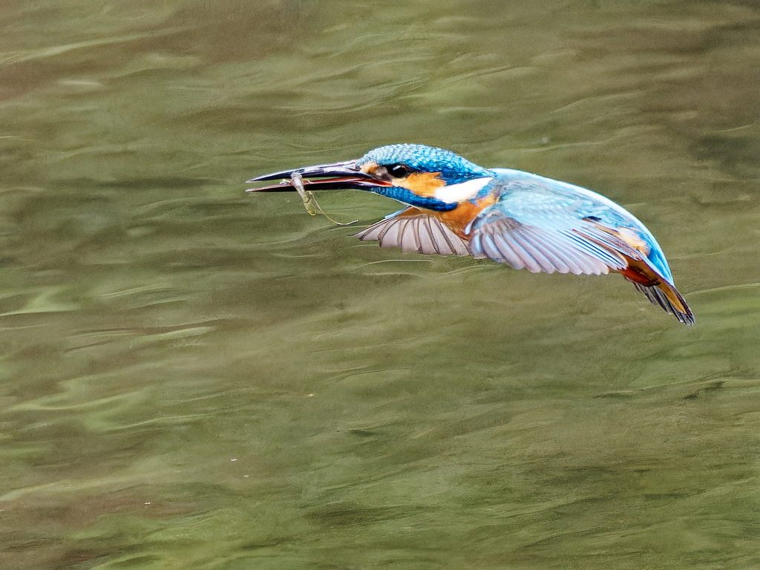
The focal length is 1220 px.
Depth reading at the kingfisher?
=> approx. 41.7 cm
